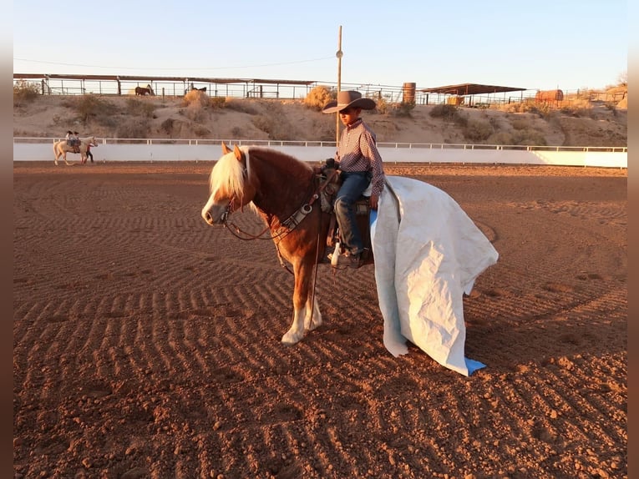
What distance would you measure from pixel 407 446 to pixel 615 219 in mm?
12304

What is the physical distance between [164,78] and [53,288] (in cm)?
4641

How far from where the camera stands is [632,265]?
1.61 m

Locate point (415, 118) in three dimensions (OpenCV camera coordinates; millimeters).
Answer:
(10363, -13112, 46459)

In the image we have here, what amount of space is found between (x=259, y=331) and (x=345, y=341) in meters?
0.97

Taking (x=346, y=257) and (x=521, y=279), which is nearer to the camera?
(x=346, y=257)

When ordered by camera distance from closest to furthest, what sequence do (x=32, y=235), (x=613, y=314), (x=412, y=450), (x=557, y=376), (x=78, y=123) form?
(x=412, y=450)
(x=557, y=376)
(x=613, y=314)
(x=32, y=235)
(x=78, y=123)

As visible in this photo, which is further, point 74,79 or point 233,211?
point 74,79

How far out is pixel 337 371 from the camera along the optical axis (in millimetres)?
3941

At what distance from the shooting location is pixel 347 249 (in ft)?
14.4

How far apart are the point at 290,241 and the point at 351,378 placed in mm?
1454

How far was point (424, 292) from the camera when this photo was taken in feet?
13.1

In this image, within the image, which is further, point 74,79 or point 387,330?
point 74,79

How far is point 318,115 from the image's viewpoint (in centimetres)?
4237

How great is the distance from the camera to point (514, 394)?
3539 millimetres

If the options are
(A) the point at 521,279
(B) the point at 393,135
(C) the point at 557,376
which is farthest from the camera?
(B) the point at 393,135

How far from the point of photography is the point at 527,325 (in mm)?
5052

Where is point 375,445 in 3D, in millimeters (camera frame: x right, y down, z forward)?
(374, 1375, 2877)

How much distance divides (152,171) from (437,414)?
19.5 metres

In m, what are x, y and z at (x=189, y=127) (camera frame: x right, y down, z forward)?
(-11.15, -9.61, 36.85)

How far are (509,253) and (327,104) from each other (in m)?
5.73

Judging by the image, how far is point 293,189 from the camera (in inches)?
171

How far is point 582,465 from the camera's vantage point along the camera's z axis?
106 inches
